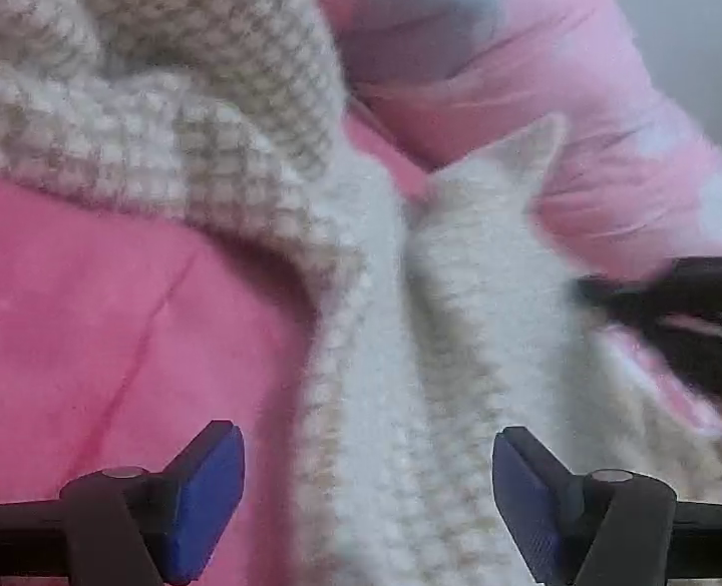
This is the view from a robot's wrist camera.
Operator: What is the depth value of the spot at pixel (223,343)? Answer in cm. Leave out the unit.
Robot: 22.7
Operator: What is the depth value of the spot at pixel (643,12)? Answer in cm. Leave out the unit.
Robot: 240.6
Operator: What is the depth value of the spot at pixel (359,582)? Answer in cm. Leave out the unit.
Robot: 15.7
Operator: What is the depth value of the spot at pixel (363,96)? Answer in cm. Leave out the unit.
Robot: 66.4
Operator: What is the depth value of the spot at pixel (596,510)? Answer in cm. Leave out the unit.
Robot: 9.9
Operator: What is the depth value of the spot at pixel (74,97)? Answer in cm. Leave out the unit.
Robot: 22.0
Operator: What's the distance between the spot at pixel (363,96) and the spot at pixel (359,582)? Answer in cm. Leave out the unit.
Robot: 56.2
